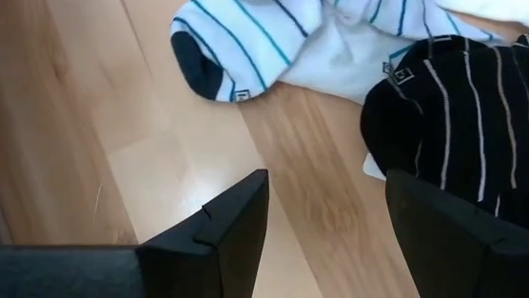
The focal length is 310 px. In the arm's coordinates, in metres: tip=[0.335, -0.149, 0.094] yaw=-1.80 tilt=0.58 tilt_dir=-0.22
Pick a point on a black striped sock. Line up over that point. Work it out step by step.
Black striped sock: at (476, 136)
Going straight down, the gripper lands at: (315, 192)
Offset right in the image: about 0.084 m
Offset up in the image: about 0.028 m
Image right, in the arm's axes = (cos(yaw), sin(yaw)) = (cos(-1.80), sin(-1.80)) = (-0.227, -0.974)
Image up, in the arm's axes = (-sin(yaw), cos(yaw)) = (0.974, -0.227)
Move = offset right * image right + offset up * image up = 0.084 * (-0.227, -0.974) + 0.028 * (0.974, -0.227) = (0.008, -0.088) m
Target = tip + move = (0.335, -0.149) + (0.008, -0.088) = (0.343, -0.237) m
Length of the move = sqrt(0.008^2 + (-0.088)^2) = 0.088 m
Lined up to begin with (within 0.02 m)? 0.088 >= 0.02, so no
